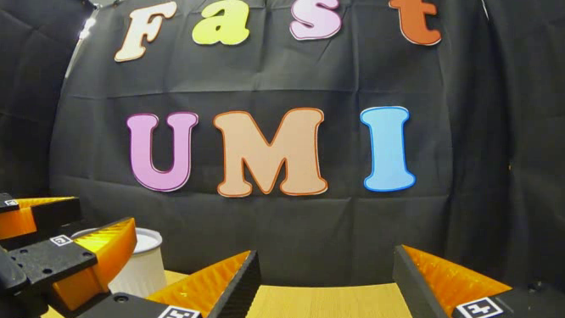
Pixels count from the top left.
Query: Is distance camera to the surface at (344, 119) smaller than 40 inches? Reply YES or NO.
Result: YES
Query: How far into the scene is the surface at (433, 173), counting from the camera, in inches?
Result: It's roughly 28.1 inches from the lens.
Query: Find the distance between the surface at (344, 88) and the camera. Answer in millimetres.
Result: The depth is 742 millimetres.
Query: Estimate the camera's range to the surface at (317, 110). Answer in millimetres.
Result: It's about 750 millimetres away.
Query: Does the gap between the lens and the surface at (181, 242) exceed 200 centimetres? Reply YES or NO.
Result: NO
